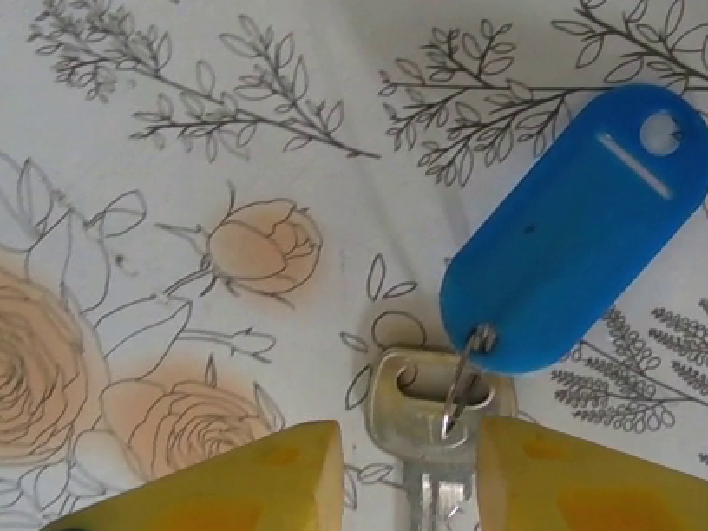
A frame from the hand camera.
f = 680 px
If a robot that mixes up left and right were told to grab the one on the left in this view, which of the silver key at x=410, y=382 or the blue-headed key at x=596, y=209 would it grab?

The blue-headed key.

If this photo were printed on thin paper and viewed from the front, which side would the blue-headed key at x=596, y=209 be on, right or left?

Right.

